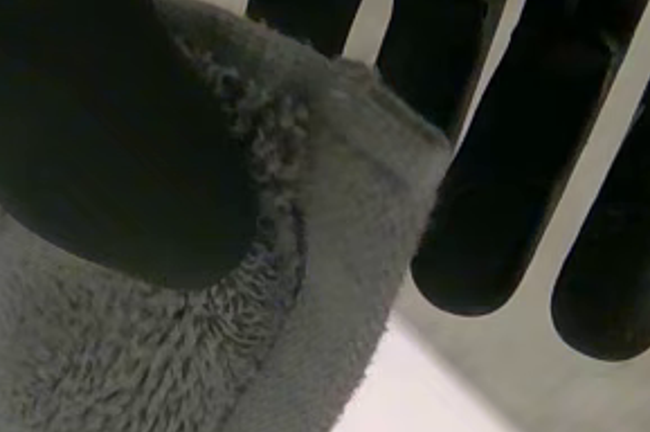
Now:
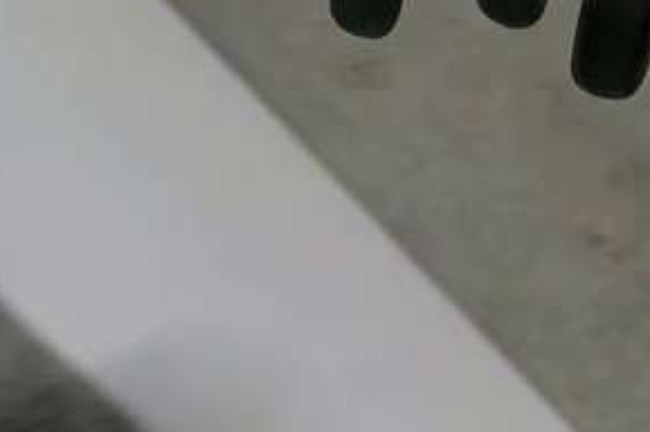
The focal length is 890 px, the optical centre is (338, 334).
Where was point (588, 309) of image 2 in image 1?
[626, 423]
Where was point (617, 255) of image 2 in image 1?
[648, 374]
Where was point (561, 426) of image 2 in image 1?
out of view
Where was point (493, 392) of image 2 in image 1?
out of view
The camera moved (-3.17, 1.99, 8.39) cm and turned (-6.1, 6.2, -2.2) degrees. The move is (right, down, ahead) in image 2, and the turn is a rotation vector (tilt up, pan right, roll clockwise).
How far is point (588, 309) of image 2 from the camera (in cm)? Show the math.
Same point in image 1: (626, 423)
Lens distortion: small
Corrected for the turn = (626, 423) rotated by (6.1, -6.2, 2.2) degrees = (520, 336)
Disparity in x = 520 - 588 = -68 px
Pixels from centre = 520 - 338 = 182 px
Depth = (focal length · move right - pixels from centre · move ahead) / disparity = (890 · (-3.17) - 182 · 8.39) / (-68) = (-2821.3 - 1526.98) / (-68) = -4348.28 / (-68) = 63.9 cm
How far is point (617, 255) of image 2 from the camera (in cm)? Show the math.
Same point in image 1: (648, 374)
Lens distortion: small
Corrected for the turn = (648, 374) rotated by (6.1, -6.2, 2.2) degrees = (544, 289)
Disparity in x = 544 - 617 = -73 px
Pixels from centre = 544 - 338 = 206 px
Depth = (focal length · move right - pixels from centre · move ahead) / disparity = (890 · (-3.17) - 206 · 8.39) / (-73) = (-2821.3 - 1728.34) / (-73) = -4549.64 / (-73) = 62.3 cm
